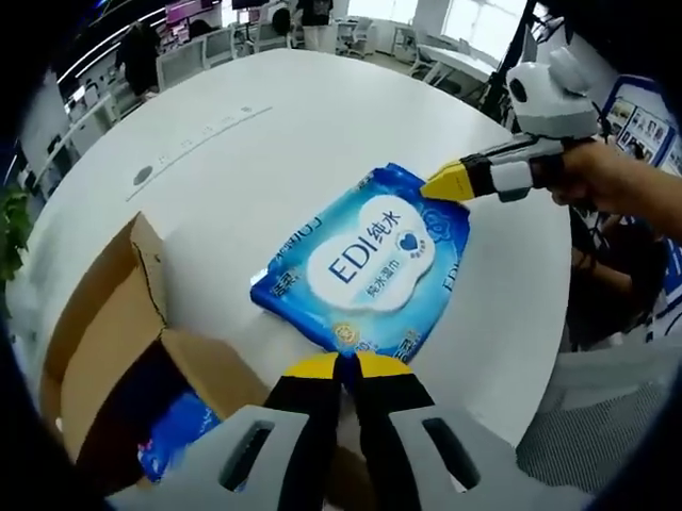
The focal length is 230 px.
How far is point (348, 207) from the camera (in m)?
0.179
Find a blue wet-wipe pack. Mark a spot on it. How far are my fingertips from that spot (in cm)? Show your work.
Where the fingertips would meet: pixel (344, 340), depth ~ 12.4 cm
Blue wet-wipe pack: pixel (360, 279), depth ~ 15.2 cm
Ahead = object depth - fingertip depth = 15.2 - 12.4 = 2.8 cm
Right of the fingertips ~ 1.1 cm
Down from the fingertips ~ -3.3 cm
Straight-line distance = sqrt(ahead**2 + right**2 + down**2) = sqrt(2.8**2 + 1.1**2 + (-3.3)**2) = 4.5 cm
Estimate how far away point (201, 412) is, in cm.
8.3
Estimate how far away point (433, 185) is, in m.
0.175
